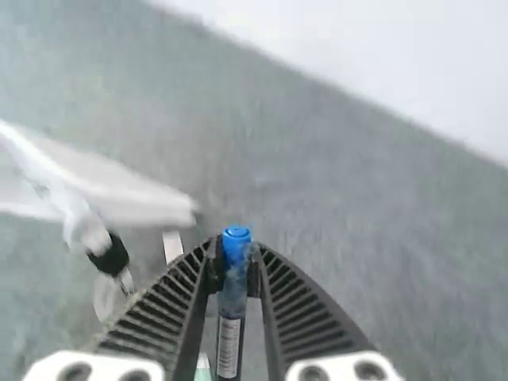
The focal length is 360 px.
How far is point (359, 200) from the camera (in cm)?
38.1
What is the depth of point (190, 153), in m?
0.410
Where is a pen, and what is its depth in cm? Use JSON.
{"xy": [228, 342], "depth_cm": 13.4}
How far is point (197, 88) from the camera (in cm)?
47.4
